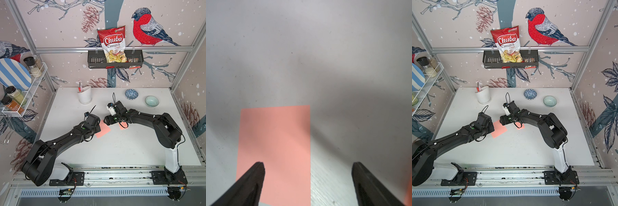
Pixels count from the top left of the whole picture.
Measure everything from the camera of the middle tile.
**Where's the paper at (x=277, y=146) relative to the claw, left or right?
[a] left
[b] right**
a

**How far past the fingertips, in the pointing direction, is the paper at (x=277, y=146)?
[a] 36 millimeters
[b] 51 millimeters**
b

